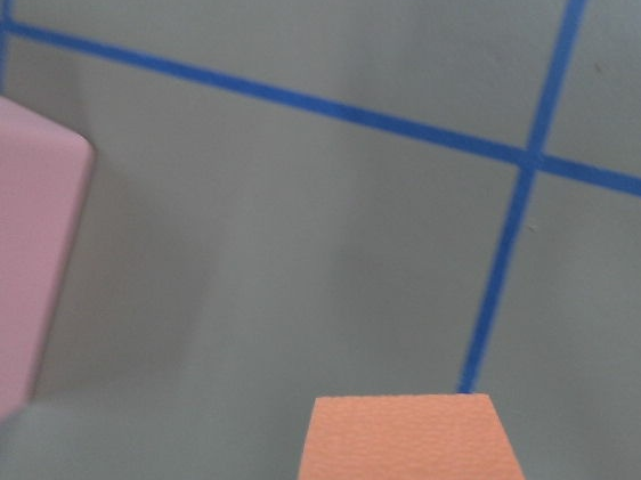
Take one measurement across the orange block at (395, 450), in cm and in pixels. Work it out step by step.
Actual size ≈ 5.5 cm
Edge pixels: (303, 450), (512, 450)
Size in the image = 512 − 303 = 209 px
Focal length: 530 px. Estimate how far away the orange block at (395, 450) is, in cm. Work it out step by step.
Depth = focal length × actual size / size in the image = 530 × 5.5 / 209 = 13.9 cm
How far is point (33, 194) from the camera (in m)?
0.342
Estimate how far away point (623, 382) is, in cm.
30.4
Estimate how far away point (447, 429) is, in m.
0.145
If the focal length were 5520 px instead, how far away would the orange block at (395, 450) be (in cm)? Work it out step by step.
Depth = focal length × actual size / size in the image = 5520 × 5.5 / 209 = 145.3 cm
